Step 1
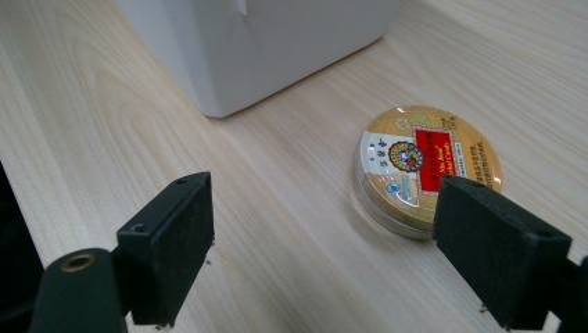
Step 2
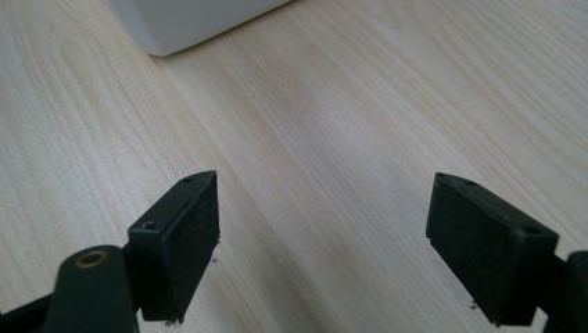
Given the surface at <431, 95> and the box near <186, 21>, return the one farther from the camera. The surface at <431, 95>
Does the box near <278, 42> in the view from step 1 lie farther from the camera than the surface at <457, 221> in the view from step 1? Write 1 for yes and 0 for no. 1
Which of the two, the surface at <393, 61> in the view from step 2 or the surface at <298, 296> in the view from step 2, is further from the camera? The surface at <393, 61> in the view from step 2
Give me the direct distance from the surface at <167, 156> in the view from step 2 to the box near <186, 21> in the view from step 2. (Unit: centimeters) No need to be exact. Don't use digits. Seven centimetres
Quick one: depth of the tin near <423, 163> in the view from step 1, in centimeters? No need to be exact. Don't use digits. Fifteen centimetres
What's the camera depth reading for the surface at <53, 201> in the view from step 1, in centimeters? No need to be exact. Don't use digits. Sixteen centimetres
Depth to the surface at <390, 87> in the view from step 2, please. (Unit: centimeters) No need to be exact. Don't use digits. Seventeen centimetres
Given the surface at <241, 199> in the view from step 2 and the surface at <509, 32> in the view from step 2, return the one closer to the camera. The surface at <241, 199> in the view from step 2
